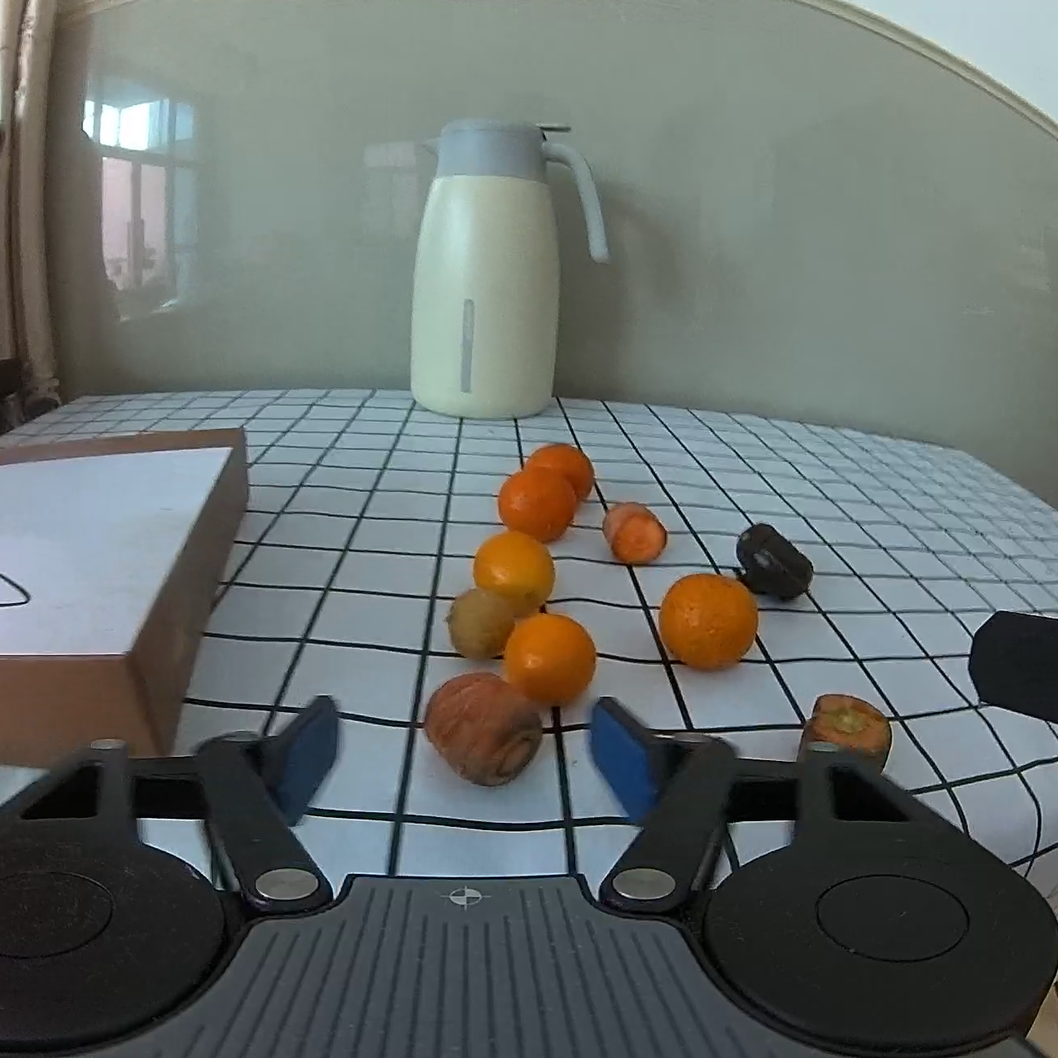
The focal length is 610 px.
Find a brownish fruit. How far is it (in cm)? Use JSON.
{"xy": [482, 725], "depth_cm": 16.6}
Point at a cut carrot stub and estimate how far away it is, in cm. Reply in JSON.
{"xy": [636, 534], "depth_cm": 29.2}
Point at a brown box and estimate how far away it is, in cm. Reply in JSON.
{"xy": [11, 604], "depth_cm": 23.4}
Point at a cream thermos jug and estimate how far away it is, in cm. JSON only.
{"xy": [487, 281], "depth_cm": 47.0}
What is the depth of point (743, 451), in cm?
49.4
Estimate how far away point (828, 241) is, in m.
0.542
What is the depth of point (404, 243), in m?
0.580
